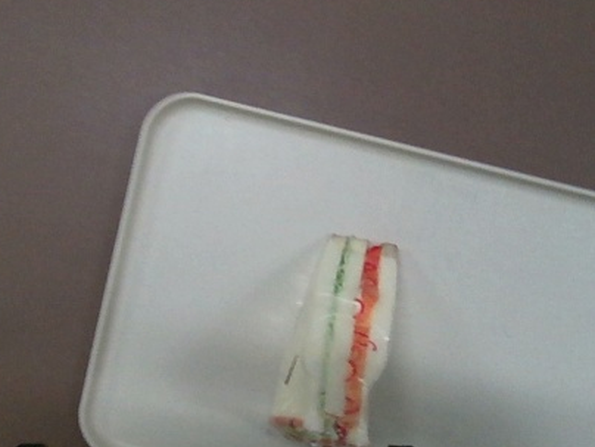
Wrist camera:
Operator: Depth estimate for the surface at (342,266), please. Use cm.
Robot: 37.3cm
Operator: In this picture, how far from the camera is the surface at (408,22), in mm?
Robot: 398mm
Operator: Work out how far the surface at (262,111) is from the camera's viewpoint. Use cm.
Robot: 39.2cm
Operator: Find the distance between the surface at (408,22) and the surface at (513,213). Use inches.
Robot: 5.7in
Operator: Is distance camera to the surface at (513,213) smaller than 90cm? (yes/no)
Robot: yes
